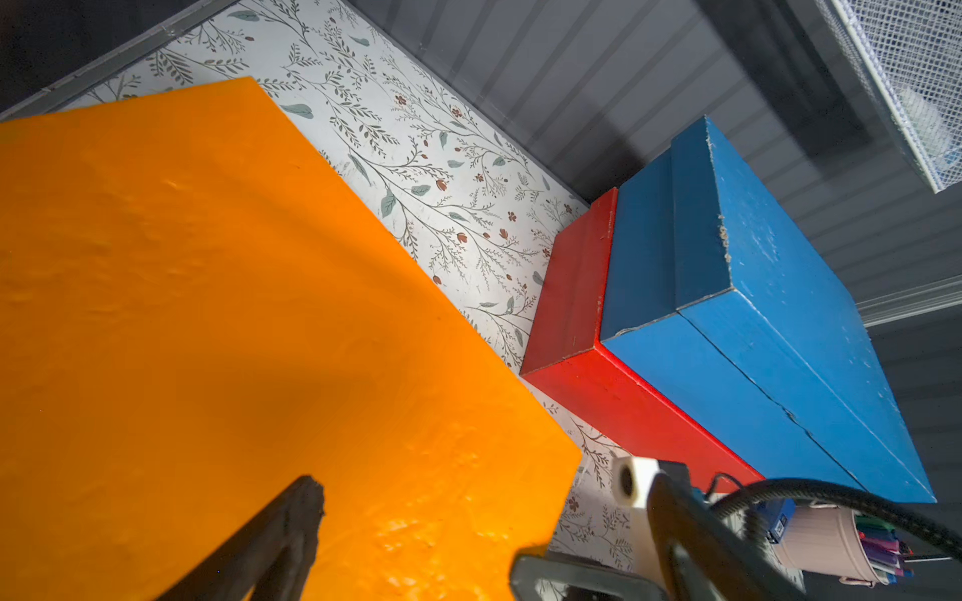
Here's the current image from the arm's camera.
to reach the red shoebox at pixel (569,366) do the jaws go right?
yes

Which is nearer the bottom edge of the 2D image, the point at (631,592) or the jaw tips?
the point at (631,592)

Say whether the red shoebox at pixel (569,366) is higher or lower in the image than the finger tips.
higher

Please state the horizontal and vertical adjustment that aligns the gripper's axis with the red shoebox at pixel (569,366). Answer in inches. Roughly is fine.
4 in to the right, 5 in down

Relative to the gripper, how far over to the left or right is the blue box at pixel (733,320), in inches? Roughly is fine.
7 in to the right

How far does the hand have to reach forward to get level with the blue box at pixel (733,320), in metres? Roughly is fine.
~0.15 m

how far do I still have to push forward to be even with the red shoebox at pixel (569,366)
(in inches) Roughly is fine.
~9 in

